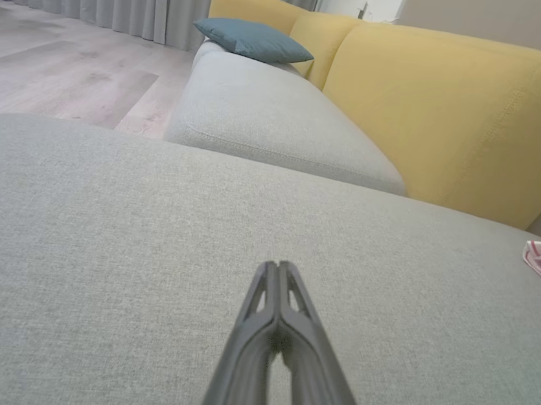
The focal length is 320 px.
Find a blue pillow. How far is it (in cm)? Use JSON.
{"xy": [251, 39], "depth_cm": 151.1}
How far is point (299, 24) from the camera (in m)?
2.279
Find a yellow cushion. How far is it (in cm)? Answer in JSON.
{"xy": [479, 110], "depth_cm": 64.4}
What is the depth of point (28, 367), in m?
0.162
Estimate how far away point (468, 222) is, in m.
0.522
